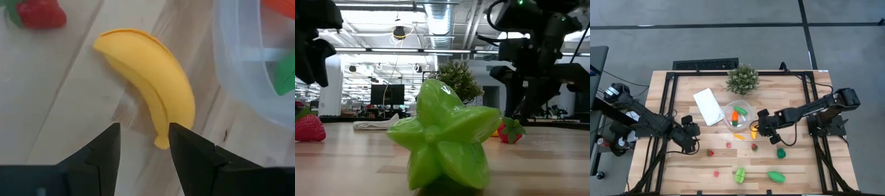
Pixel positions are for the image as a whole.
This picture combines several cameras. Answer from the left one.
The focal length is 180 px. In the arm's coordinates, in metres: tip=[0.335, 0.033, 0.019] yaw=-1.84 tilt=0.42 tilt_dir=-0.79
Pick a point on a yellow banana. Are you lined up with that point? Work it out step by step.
Yellow banana: at (152, 76)
Going straight down, the gripper lands at: (132, 123)
Gap right in the picture ~ 0.005 m
Gap up in the picture ~ 0.034 m
Picture right, in the arm's axes = (cos(yaw), sin(yaw)) = (cos(-1.84), sin(-1.84)) = (-0.266, -0.964)
Picture up, in the arm's axes = (-sin(yaw), cos(yaw)) = (0.964, -0.266)
Move = gap right * picture right + gap up * picture up = 0.005 * (-0.266, -0.964) + 0.034 * (0.964, -0.266) = (0.031, -0.014) m
Goal = tip + move = (0.335, 0.033) + (0.031, -0.014) = (0.366, 0.019) m
Length of the move = sqrt(0.031**2 + (-0.014)**2) = 0.034 m
Lined up (within 0.02 m)? 0.034 >= 0.02, so no
